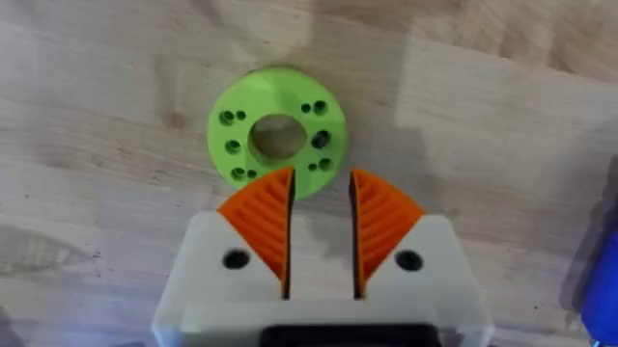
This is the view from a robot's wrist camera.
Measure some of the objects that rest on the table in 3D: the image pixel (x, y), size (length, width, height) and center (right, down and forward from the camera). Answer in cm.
- green plastic ring: [261, 93], [8.8, 8.1, 2.3], [-1.9, -2.9, 23.8] cm

